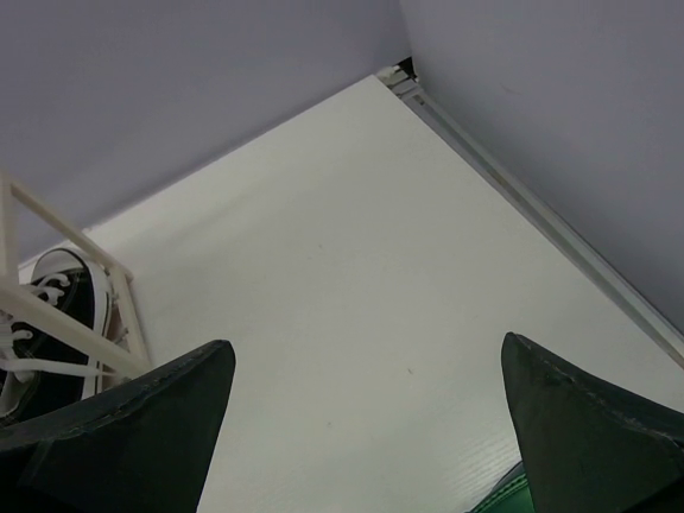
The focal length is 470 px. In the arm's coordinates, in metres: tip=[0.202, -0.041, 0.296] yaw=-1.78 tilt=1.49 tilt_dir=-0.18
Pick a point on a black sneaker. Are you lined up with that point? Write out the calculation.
Black sneaker: pixel (45, 374)
Going straight down, the gripper lands at: (467, 508)
Offset right in the picture ~ -0.371 m
Offset up in the picture ~ 0.114 m
Picture right, in the arm's axes = (cos(yaw), sin(yaw)) = (cos(-1.78), sin(-1.78)) = (-0.208, -0.978)
Picture up, in the arm's axes = (-sin(yaw), cos(yaw)) = (0.978, -0.208)
Move = offset right * picture right + offset up * picture up = -0.371 * (-0.208, -0.978) + 0.114 * (0.978, -0.208) = (0.189, 0.339) m
Target = tip + move = (0.202, -0.041) + (0.189, 0.339) = (0.391, 0.298) m
Length of the move = sqrt(0.189**2 + 0.339**2) = 0.388 m
Lined up (within 0.02 m)? 0.388 >= 0.02, so no
